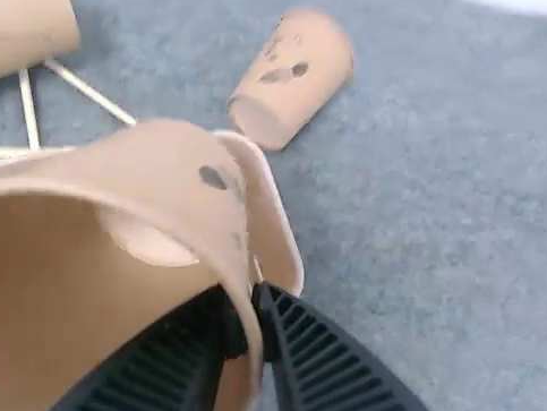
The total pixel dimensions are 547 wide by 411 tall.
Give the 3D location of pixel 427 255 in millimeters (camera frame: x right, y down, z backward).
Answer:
(114, 37, -383)

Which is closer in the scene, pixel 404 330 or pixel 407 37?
pixel 404 330

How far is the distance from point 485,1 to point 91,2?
375 millimetres

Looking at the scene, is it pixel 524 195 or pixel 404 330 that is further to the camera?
pixel 524 195

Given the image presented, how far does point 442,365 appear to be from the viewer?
35.5 centimetres

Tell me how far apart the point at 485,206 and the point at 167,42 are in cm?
28.1

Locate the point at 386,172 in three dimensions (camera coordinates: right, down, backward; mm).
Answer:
(88, -26, -399)

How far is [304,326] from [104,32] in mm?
323

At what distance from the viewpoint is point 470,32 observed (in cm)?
48.7

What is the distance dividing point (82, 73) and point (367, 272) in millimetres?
241

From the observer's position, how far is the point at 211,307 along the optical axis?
11.9 cm

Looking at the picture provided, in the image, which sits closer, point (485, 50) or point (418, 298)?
point (418, 298)

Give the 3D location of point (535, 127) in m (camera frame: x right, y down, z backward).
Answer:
(0.237, -0.071, -0.466)

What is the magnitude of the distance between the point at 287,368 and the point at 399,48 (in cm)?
40.5

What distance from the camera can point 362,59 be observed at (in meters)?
0.434

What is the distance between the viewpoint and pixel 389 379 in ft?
0.311

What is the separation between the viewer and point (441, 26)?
47.7cm

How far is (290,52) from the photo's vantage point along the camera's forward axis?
14.01 inches

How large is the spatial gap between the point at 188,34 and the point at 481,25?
0.290 meters

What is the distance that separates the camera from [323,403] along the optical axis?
0.091 meters

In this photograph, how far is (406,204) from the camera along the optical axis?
1.291 feet
